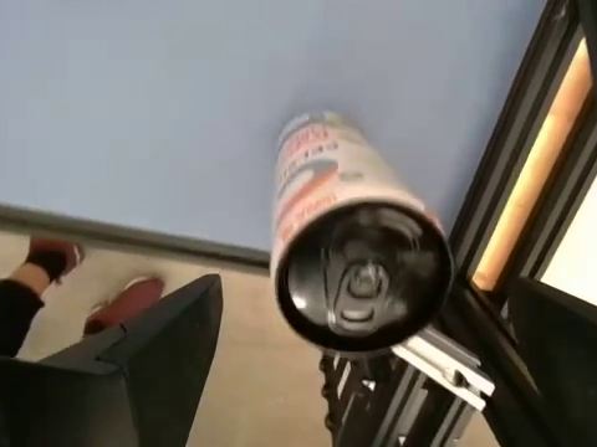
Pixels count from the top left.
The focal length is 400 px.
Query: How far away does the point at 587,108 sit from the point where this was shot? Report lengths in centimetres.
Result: 24.7 centimetres.
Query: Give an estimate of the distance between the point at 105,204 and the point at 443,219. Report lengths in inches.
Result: Looks like 9.2 inches.
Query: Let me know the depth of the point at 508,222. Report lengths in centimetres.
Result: Depth: 28.5 centimetres.
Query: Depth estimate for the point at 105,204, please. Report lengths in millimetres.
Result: Somewhere near 276 millimetres.
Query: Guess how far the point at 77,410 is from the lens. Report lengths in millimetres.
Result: About 54 millimetres.
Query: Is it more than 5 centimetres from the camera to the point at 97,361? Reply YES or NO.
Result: YES
